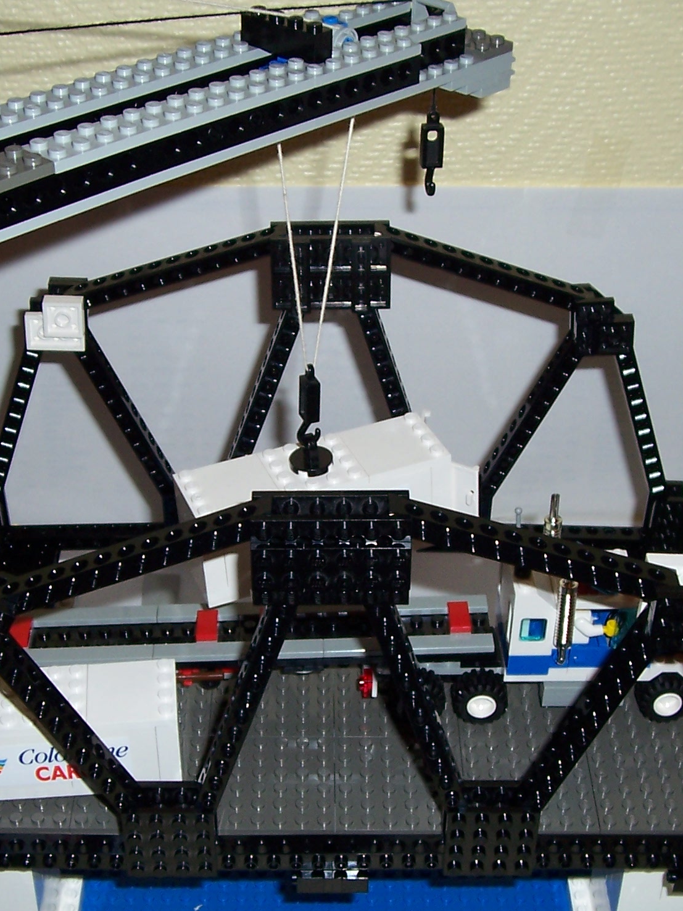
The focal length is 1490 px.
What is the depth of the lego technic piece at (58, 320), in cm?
59.6
